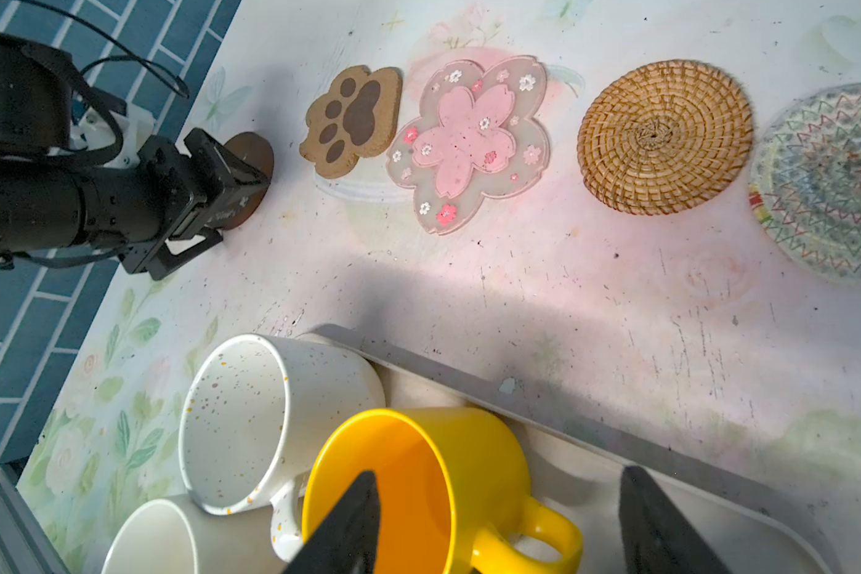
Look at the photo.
(1) Would the test x > width / 2 evaluate to true for the pale woven round seen at (666, 122)?
Solution: yes
(2) Should a rope on the speckled cream mug seen at (244, 428) be pulled leftwards to centre it in the frame?
Solution: no
(3) If the image were flipped left-to-right, on which side of the speckled cream mug seen at (244, 428) would the pale woven round seen at (666, 122) be, left or right?
Solution: left
(4) Cutting away the image from the bottom up, is the speckled cream mug seen at (244, 428) gone before the pale woven round seen at (666, 122)?
Solution: yes
